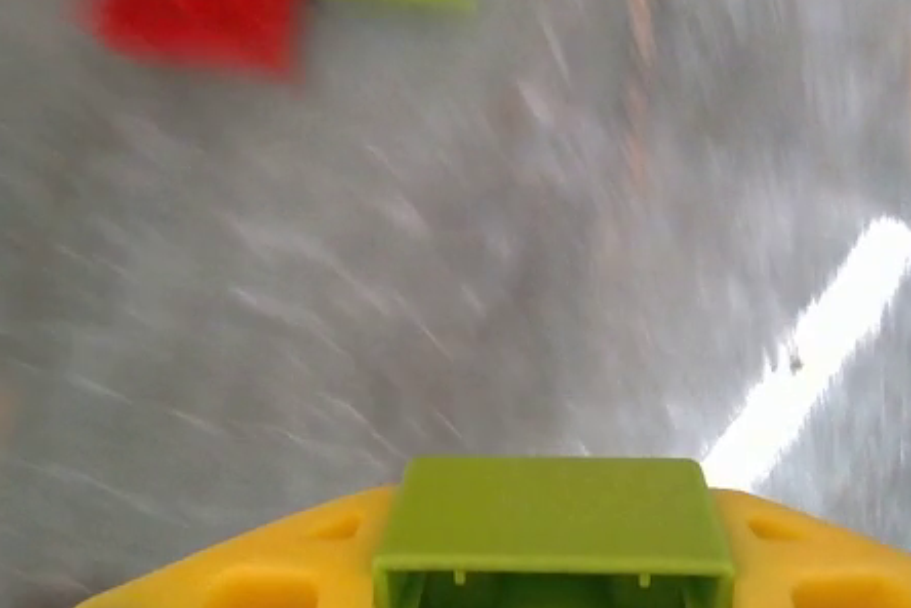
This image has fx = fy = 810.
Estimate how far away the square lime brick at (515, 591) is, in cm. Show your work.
Physical size ≈ 3.1 cm
Endpoints: (376, 591), (731, 591)
Size in pixels = 731 − 376 = 355 px
Depth = focal length × physical size ÷ size in pixels = 810 × 3.1 ÷ 355 = 7.1 cm
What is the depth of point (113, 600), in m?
0.066
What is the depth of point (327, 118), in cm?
16.5
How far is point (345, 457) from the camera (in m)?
0.165
